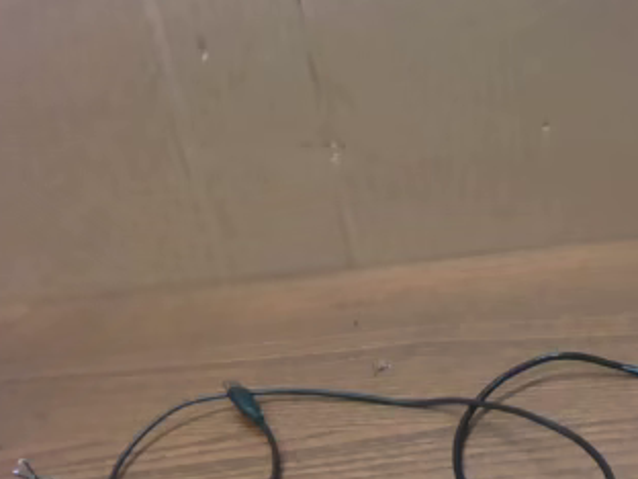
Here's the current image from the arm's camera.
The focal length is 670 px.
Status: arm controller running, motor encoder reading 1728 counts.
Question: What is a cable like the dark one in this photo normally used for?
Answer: It is normally used to carry power or signals between devices.

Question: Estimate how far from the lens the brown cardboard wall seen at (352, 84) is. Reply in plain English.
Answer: Maybe 599mm.

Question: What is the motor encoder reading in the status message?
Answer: 1728 counts

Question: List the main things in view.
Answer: A dark cable, a wood-grain surface, a plain brown panel

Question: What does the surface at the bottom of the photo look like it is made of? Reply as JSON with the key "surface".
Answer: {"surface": "wood"}

